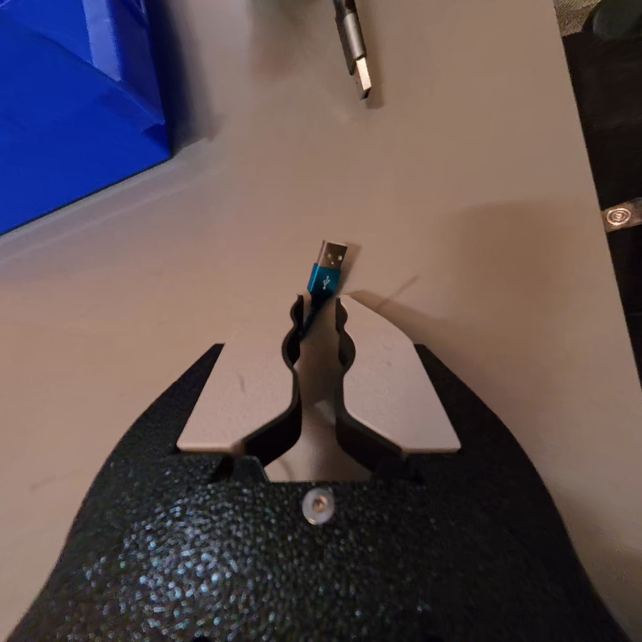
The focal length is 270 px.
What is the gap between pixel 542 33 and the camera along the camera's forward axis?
0.130m

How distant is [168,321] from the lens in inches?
6.74

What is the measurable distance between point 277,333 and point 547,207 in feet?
0.454

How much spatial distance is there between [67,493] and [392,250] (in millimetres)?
261

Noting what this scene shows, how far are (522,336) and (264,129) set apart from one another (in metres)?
0.181

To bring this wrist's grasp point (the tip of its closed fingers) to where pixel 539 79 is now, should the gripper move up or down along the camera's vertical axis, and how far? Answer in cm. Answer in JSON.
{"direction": "up", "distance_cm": 10.6}

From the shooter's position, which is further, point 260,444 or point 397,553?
point 260,444

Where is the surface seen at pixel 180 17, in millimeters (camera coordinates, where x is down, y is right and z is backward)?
(-203, -94, -180)

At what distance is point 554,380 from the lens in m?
0.122

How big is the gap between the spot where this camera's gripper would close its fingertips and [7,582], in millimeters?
296

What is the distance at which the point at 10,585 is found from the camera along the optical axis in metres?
0.188

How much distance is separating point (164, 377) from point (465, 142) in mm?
216

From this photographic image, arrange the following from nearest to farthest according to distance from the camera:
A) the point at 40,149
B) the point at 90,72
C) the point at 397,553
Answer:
the point at 397,553 → the point at 90,72 → the point at 40,149

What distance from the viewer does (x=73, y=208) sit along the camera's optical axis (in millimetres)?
193

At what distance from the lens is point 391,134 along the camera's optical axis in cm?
14.5

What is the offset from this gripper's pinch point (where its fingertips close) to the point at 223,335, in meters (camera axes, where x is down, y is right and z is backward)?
(0.019, -0.058, -0.019)

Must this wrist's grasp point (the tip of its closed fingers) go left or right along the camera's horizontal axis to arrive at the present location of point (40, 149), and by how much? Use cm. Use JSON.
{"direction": "left", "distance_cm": 14.8}

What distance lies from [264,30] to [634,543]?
0.322 m

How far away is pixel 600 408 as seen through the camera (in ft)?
0.386

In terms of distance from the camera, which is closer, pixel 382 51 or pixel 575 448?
pixel 575 448

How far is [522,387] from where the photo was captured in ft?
0.410

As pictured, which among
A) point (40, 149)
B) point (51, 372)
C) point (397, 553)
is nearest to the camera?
point (397, 553)

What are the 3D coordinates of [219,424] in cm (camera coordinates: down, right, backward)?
(2.6, -2.6, -6.8)

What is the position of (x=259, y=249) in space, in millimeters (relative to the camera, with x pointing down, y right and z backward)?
(-42, -36, -159)

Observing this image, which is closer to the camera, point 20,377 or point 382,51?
point 382,51

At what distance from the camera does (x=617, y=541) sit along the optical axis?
114 millimetres
